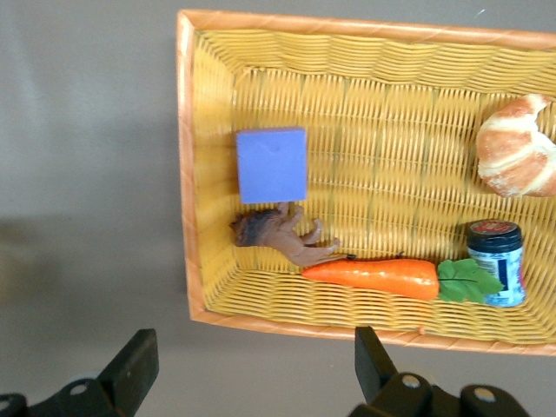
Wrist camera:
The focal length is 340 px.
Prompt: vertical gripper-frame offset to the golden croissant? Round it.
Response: 9 cm up

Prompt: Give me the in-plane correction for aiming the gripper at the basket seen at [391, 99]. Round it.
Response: 12 cm to the right; 15 cm up

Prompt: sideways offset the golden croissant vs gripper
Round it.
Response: 22 cm to the right

